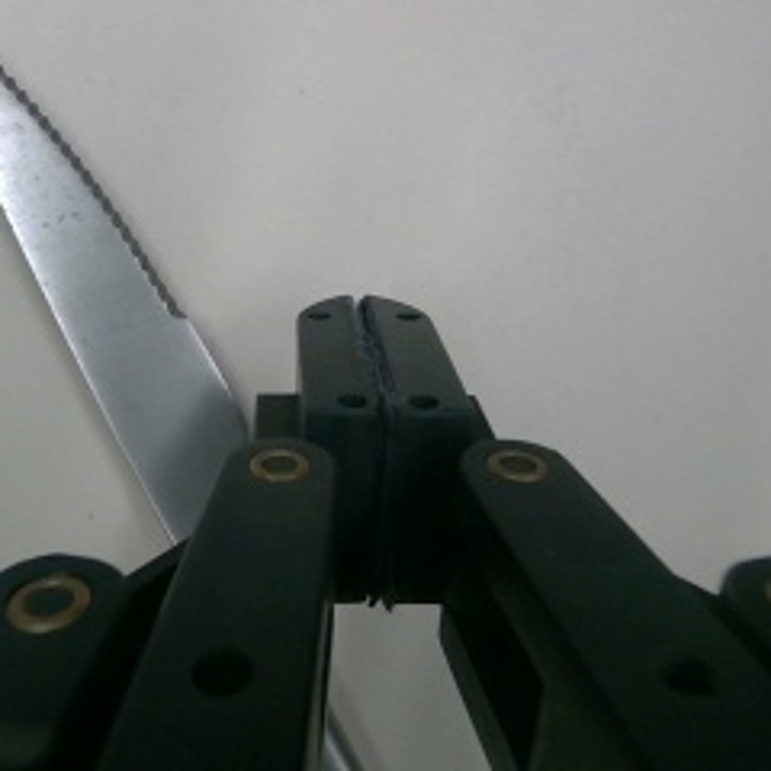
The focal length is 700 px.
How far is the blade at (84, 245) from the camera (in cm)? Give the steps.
Real size: about 1.8 cm
Edge pixels: (34, 273), (124, 224)
Apparent size = sqrt((124 - 34)^2 + (273 - 224)^2) = 102 px
Distance from the camera = focal length * real size / apparent size = 700 * 1.8 / 102 = 12.4 cm
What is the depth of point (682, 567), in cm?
13.3
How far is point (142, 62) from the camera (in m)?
0.129
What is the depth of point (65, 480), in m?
0.117
